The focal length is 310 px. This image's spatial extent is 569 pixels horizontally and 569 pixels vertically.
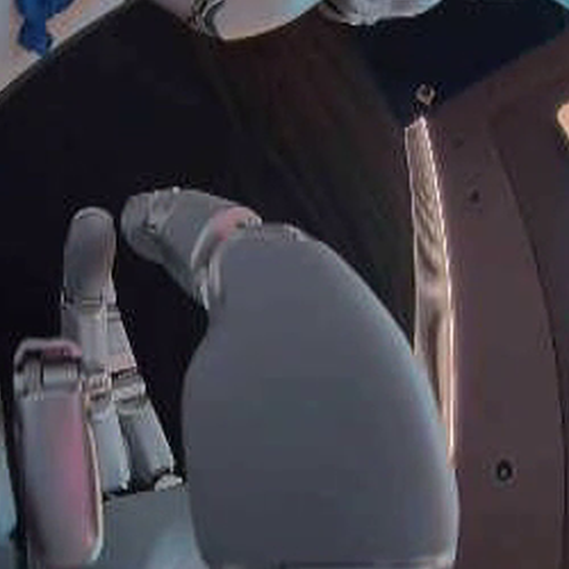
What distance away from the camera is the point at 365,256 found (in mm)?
1453

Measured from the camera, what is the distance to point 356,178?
1.49 m

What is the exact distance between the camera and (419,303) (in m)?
2.23

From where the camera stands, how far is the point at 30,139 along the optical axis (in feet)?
0.62

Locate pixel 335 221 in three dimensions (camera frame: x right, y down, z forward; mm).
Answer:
(203, -193, 1215)

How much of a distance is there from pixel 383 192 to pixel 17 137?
1.91 metres

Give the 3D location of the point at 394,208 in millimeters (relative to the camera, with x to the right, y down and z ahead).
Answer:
(748, -400, 2042)

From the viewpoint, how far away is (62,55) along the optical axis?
212mm

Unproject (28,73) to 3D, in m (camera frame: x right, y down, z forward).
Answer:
(-0.196, -0.148, 0.170)

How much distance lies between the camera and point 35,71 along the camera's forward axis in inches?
7.05

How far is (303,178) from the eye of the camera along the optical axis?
3.414ft

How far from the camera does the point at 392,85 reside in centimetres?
270.5

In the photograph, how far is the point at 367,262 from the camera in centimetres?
146.7
